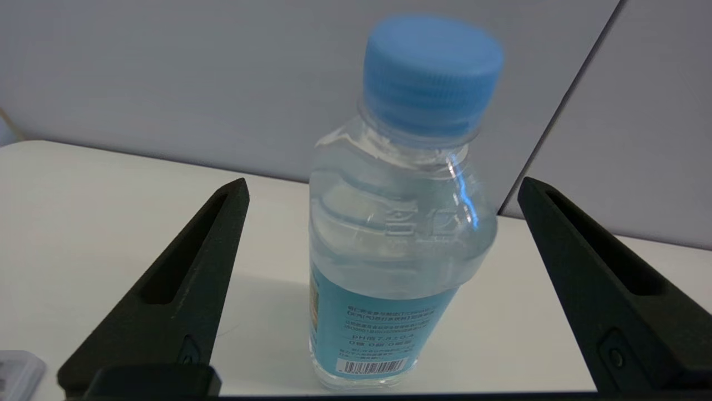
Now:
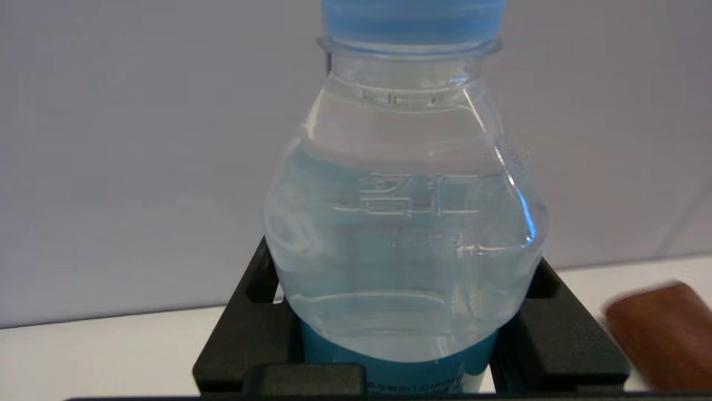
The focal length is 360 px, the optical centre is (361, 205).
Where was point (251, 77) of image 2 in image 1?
out of view
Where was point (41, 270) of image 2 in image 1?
[97, 56]
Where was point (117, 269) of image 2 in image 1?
[200, 84]
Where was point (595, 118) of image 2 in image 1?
out of view
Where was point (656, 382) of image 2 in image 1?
out of view
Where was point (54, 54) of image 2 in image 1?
out of view
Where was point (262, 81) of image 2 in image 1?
out of view
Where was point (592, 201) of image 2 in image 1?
out of view
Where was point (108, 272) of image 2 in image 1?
[187, 85]
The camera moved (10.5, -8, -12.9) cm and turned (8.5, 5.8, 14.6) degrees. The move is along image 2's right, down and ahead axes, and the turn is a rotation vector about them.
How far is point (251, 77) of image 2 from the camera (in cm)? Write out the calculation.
Match in image 1: out of view, so can't triangulate
Depth ≈ 27.2 cm
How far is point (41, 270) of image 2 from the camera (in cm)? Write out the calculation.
Match in image 1: (97, 56)
Lens distortion: small
Corrected for the turn = (97, 56) rotated by (-8.5, -5.8, -14.6) degrees = (23, 183)
Disparity in y = 183 - 270 = -87 px
Pixels from centre = 183 - 205 = -22 px
Depth = (focal length × move down - pixels from centre × move ahead) / disparity = (360 × (-8) - (-22) × (-12.9)) / (-87) = (-2880 - 283.8) / (-87) = -3163.8 / (-87) = 36.4 cm
